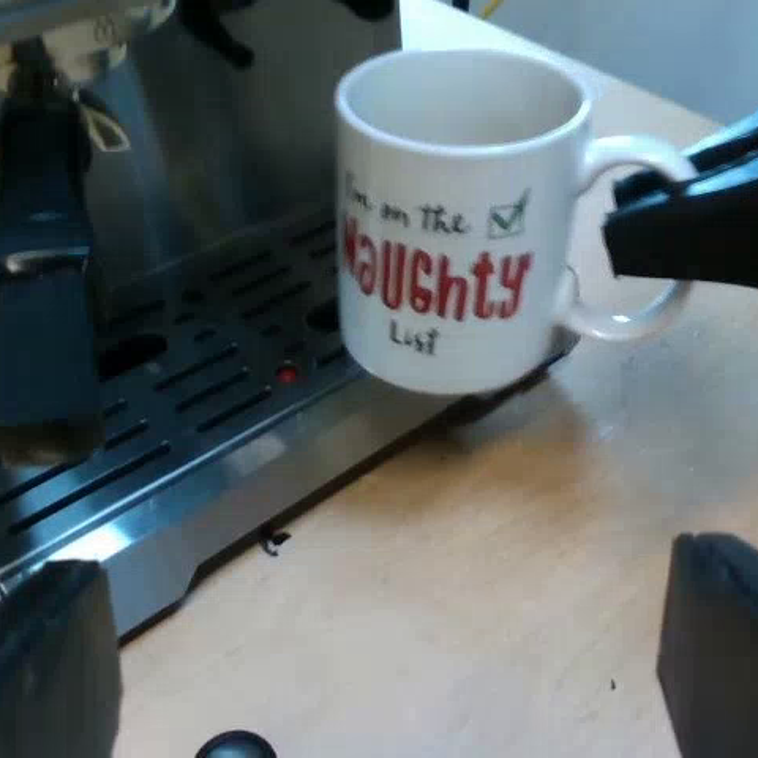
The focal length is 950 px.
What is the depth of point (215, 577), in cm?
38.8
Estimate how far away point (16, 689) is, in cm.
8.9
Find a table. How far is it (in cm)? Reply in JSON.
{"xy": [520, 537], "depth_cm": 40.9}
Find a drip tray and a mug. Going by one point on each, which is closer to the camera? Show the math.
Drip tray: pixel (157, 427), depth: about 37.1 cm
Mug: pixel (457, 221), depth: about 28.8 cm
Depths: 28.8 < 37.1
Closer to the camera: mug
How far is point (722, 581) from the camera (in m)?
0.102
